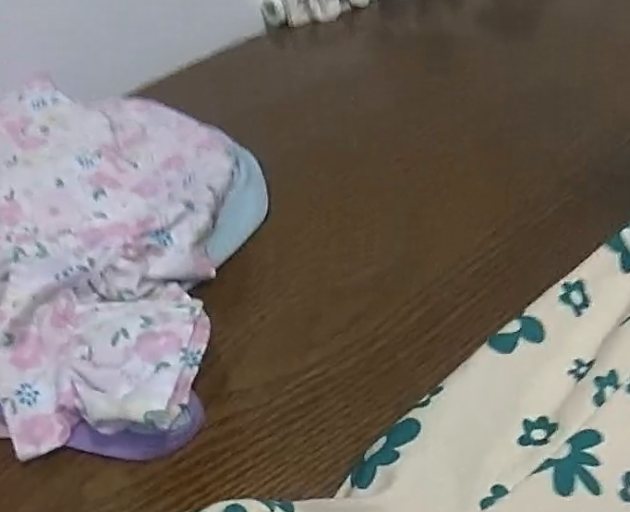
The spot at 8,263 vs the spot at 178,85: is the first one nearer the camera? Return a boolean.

true

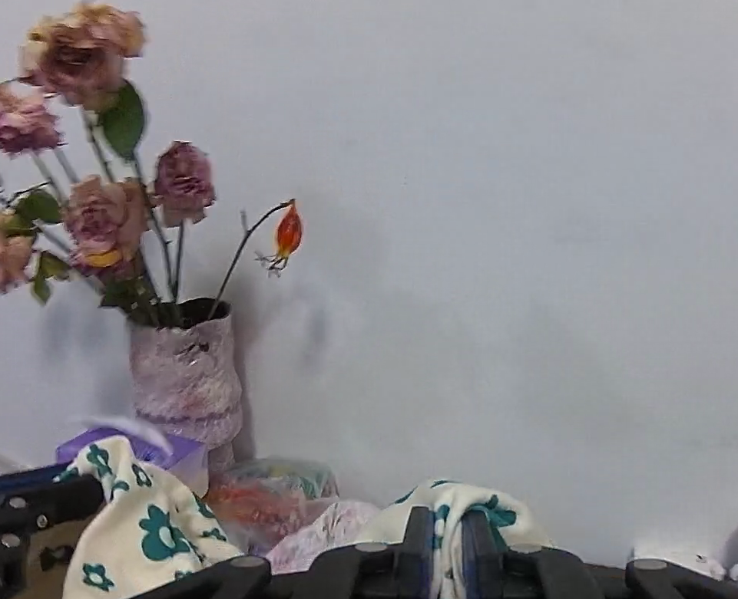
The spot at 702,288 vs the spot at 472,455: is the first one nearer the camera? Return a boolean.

true

